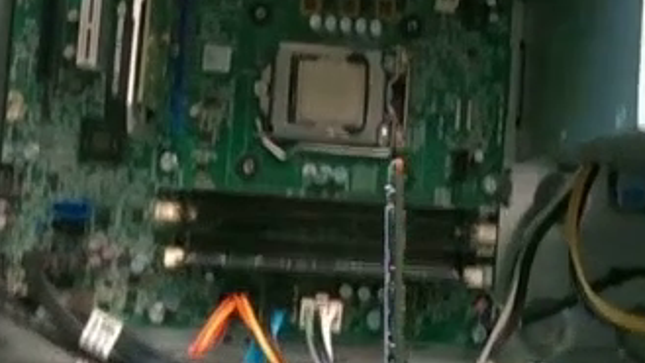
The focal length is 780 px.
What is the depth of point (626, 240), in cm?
39.6
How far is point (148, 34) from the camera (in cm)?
30.8
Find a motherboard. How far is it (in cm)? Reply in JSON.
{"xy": [255, 26], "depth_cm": 38.1}
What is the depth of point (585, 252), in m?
0.395
